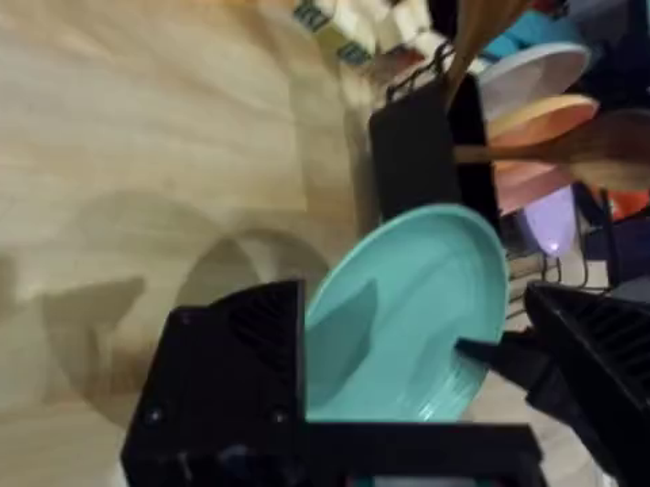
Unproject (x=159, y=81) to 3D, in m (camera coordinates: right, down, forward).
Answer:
(-0.127, -0.123, 0.373)

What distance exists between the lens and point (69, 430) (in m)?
0.299

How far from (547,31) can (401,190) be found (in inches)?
82.67

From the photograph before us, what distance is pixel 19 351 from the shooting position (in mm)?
287

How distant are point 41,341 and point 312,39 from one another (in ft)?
1.207

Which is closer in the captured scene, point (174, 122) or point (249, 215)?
point (174, 122)

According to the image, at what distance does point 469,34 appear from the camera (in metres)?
0.377

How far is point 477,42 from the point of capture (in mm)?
377

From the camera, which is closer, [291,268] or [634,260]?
[291,268]

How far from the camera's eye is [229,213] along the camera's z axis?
401mm

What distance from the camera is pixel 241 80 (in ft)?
1.403

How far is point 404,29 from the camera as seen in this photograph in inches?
19.74

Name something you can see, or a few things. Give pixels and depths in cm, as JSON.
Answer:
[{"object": "lavender plate", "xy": [554, 215], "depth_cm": 76.1}]

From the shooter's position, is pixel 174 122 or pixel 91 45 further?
pixel 174 122

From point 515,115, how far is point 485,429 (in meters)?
0.445

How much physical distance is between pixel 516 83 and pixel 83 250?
1.615ft

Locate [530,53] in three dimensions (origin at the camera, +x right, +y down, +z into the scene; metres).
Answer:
(0.200, -0.186, 0.493)

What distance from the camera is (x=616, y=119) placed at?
0.366 m
